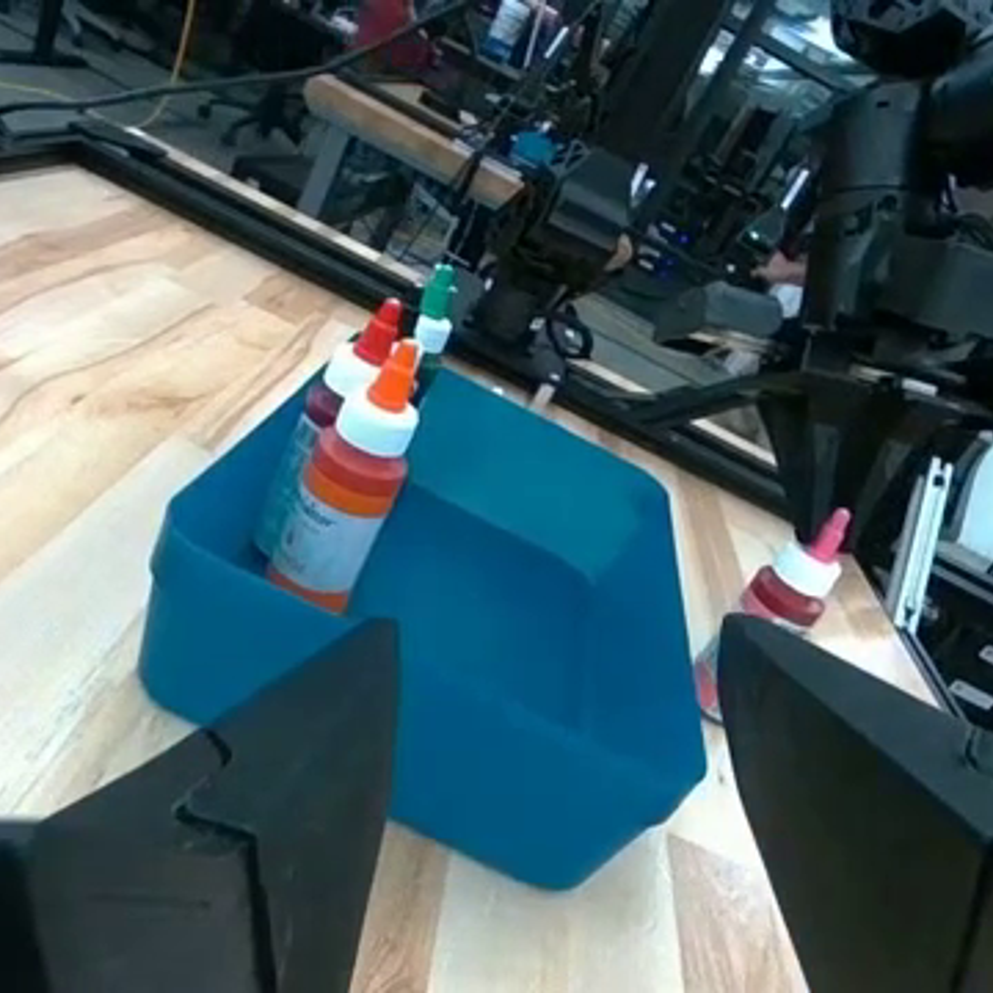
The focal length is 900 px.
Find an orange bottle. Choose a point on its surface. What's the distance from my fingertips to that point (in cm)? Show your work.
Where the fingertips would meet: pixel (568, 660), depth ≈ 11.0 cm
Orange bottle: pixel (354, 473), depth ≈ 32.1 cm
Ahead = object depth - fingertip depth = 32.1 - 11.0 = 21.1 cm
Right of the fingertips ≈ -5.7 cm
Down from the fingertips ≈ -3.0 cm
Straight-line distance = √(ahead² + right² + down²) = √(21.1² + (-5.7)² + (-3.0)²) = 22.1 cm
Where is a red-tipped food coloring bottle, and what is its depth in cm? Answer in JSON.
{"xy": [790, 588], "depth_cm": 41.3}
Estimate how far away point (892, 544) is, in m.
0.767
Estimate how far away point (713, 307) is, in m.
0.368
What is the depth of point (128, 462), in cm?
40.0
